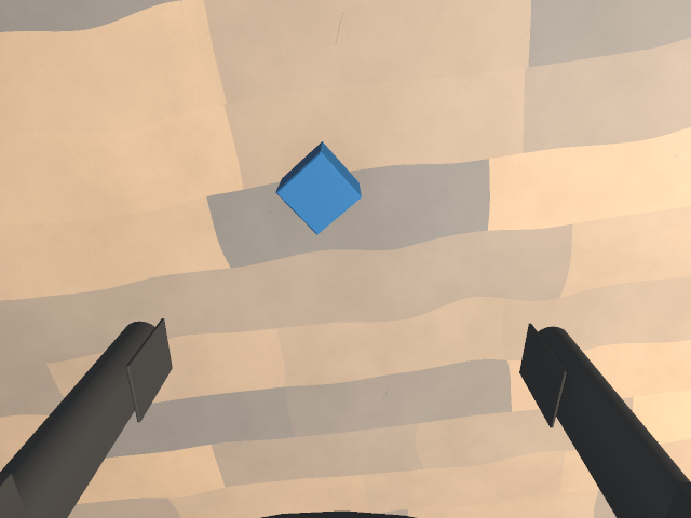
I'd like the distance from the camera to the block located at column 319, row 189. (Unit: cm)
22
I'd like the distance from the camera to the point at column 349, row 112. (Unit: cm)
23
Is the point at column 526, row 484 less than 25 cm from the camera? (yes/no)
No
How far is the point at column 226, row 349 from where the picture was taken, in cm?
29
